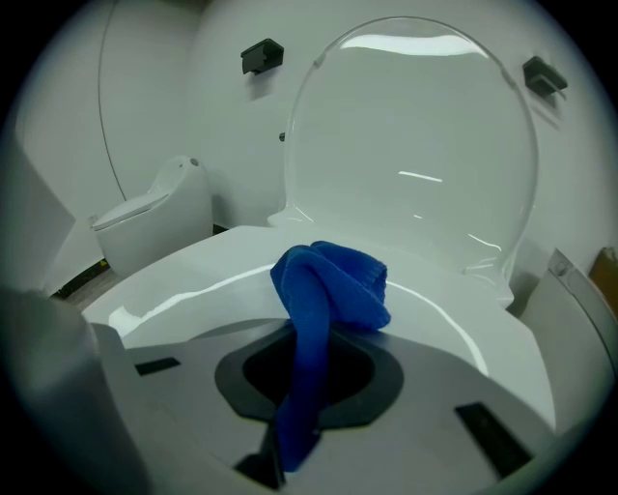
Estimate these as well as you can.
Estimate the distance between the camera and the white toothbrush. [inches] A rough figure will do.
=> Not in the image
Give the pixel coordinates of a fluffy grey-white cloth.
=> No fluffy grey-white cloth in this image
